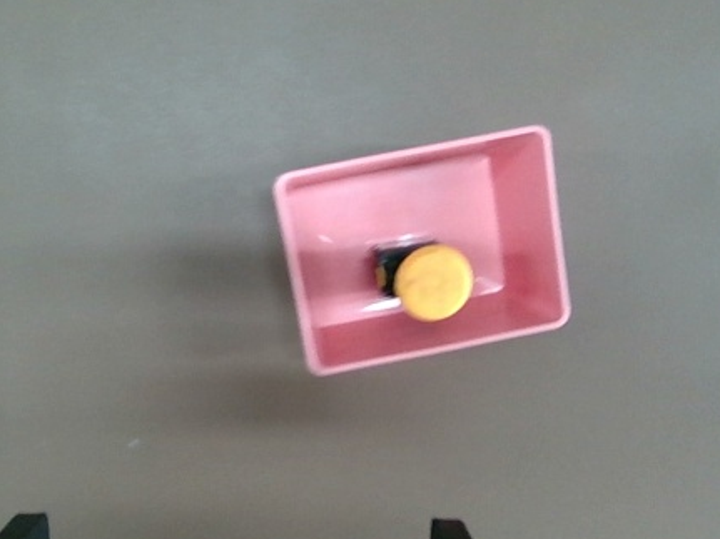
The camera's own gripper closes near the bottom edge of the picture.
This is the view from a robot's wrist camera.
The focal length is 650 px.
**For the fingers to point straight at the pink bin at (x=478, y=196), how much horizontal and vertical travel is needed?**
right: 13.2 centimeters, then up: 9.6 centimeters

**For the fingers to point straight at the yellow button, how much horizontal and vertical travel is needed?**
right: 8.7 centimeters, then up: 5.2 centimeters

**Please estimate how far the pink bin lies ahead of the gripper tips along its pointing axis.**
~25.0 centimeters

